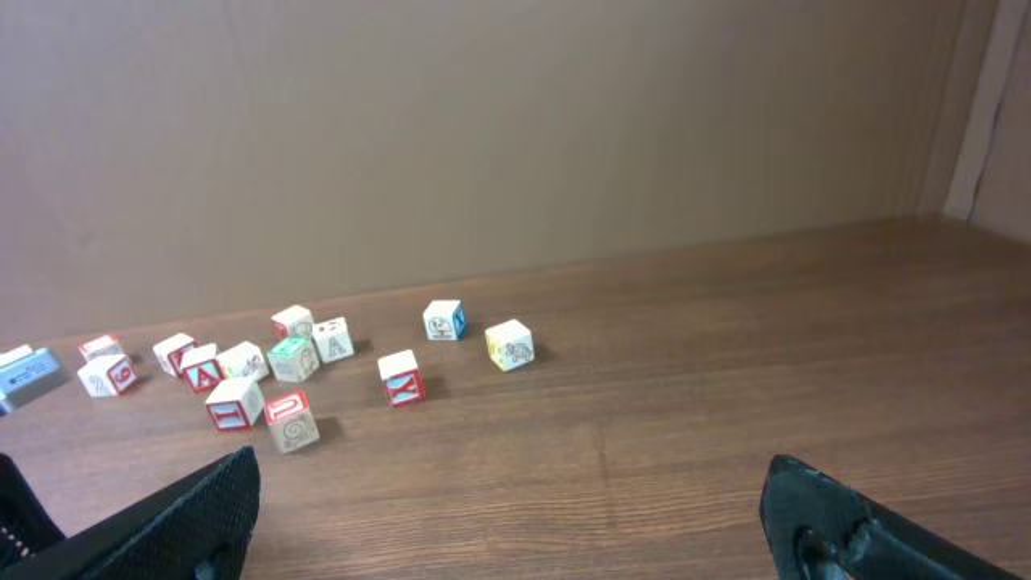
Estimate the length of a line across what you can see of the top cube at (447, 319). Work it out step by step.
Physical span ≈ 3.9 cm
Edge pixels: (424, 319), (464, 319)
Span in pixels = 464 - 424 = 40 px
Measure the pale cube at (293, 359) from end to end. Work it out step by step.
Physical span ≈ 4.0 cm
Edge pixels: (293, 337), (293, 381)
Span in pixels = 381 - 337 = 44 px
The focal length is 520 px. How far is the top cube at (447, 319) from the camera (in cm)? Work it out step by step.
Distance from the camera = focal length * physical span / span in pixels = 520 * 3.9 / 40 = 50.7 cm
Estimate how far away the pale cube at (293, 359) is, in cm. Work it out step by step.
Distance from the camera = focal length * physical span / span in pixels = 520 * 4.0 / 44 = 47.3 cm
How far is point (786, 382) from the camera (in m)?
0.39
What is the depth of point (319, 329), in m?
0.51
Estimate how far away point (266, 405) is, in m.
0.40
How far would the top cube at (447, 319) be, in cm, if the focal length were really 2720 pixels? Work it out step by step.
Distance from the camera = focal length * physical span / span in pixels = 2720 * 3.9 / 40 = 265.2 cm
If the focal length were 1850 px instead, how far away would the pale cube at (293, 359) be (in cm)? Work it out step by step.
Distance from the camera = focal length * physical span / span in pixels = 1850 * 4.0 / 44 = 168.2 cm
